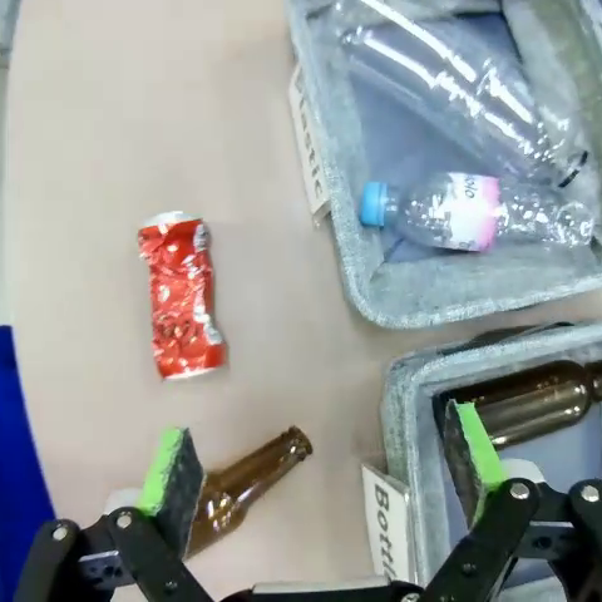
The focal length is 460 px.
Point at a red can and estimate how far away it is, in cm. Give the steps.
Pixel: (173, 238)
Edge pixels: (169, 212), (193, 375)
Size in the image = √((193 - 169)² + (375 - 212)²) = 165 px
True size ≈ 12.2 cm
Depth = focal length × true size / size in the image = 460 × 12.2 / 165 = 34.0 cm
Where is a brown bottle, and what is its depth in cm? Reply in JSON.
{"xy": [527, 404], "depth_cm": 29.9}
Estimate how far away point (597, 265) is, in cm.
29.5
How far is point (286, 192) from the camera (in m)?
0.363
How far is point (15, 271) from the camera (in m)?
0.389
